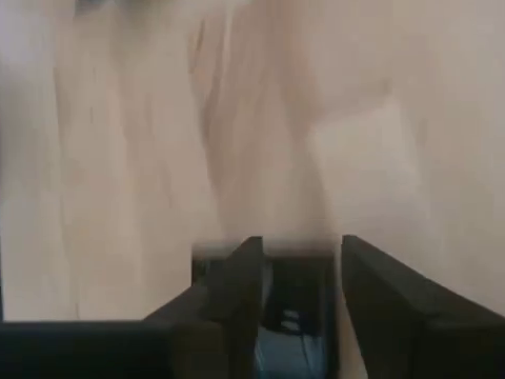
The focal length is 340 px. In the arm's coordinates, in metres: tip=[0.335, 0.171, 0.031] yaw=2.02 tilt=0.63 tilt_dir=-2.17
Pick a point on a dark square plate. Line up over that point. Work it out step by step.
Dark square plate: at (299, 300)
Spot straight below the gripper: (329, 251)
Gap right in the picture ≈ -0.013 m
Gap up in the picture ≈ -0.020 m
Picture right, in the arm's axes = (cos(yaw), sin(yaw)) = (cos(2.02), sin(2.02)) = (-0.434, 0.901)
Picture up, in the arm's axes = (-sin(yaw), cos(yaw)) = (-0.901, -0.434)
Move = gap right × picture right + gap up × picture up = -0.013 × (-0.434, 0.901) + (-0.020) × (-0.901, -0.434) = (0.024, -0.003) m
Goal = tip + move = (0.335, 0.171) + (0.024, -0.003) = (0.359, 0.168) m
Distance to move = √(0.024² + (-0.003)²) = 0.024 m
Lined up before moving (within 0.02 m)? 0.024 ≥ 0.02, so no
